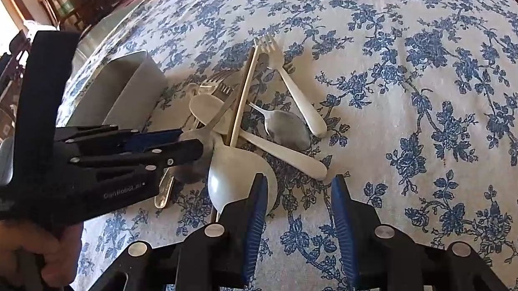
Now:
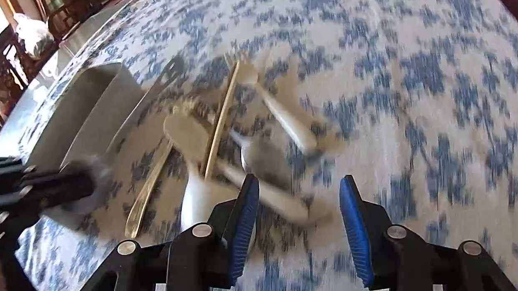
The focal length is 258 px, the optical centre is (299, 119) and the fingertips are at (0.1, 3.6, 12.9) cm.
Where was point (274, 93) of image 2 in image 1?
[291, 72]
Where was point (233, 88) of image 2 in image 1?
[253, 70]
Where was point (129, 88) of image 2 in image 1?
[154, 75]
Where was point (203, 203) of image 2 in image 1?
[228, 171]
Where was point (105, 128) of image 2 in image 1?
[132, 113]
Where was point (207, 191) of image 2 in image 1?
[232, 160]
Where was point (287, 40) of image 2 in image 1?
[300, 26]
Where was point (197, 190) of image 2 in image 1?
[222, 160]
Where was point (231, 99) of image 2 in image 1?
[251, 80]
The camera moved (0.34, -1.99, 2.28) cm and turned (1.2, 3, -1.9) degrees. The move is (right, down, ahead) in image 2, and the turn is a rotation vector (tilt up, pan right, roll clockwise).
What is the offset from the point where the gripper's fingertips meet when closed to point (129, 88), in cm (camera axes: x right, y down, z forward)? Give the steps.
In image 1: (154, 75)
Lens distortion: too large to triangulate
Depth by eye ≈ 26.2 cm
Right of the camera ≈ -20.5 cm
Down from the camera ≈ -3.8 cm
Offset = (right, down, depth) - fingertips = (-20.5, -3.8, 26.2) - (0.1, 3.6, 12.9) = (-20.6, -7.4, 13.3) cm
Between the fingers? no
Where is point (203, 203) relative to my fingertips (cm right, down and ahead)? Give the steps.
In image 1: (228, 171)
Lens distortion: too large to triangulate
Depth by eye ≈ 16.0 cm
Right of the camera ≈ -6.5 cm
Down from the camera ≈ 5.7 cm
Offset = (right, down, depth) - fingertips = (-6.5, 5.7, 16.0) - (0.1, 3.6, 12.9) = (-6.6, 2.1, 3.1) cm
Between the fingers? no
